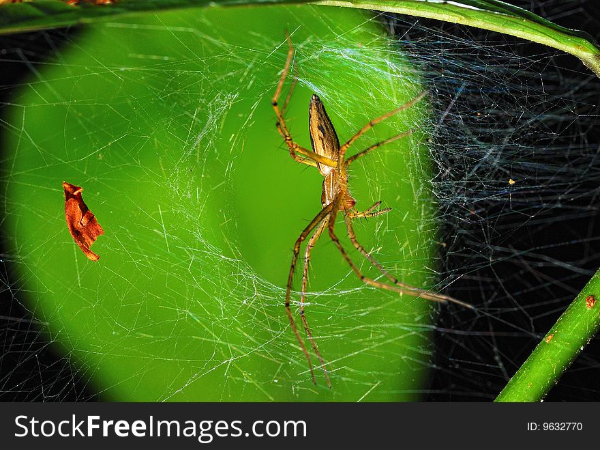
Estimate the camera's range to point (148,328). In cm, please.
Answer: 7.5 centimetres
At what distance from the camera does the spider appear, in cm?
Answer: 7.7 centimetres
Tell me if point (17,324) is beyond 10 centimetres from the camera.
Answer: no
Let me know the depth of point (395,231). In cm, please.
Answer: 8.8 centimetres
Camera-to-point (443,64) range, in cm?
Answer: 8.7 centimetres
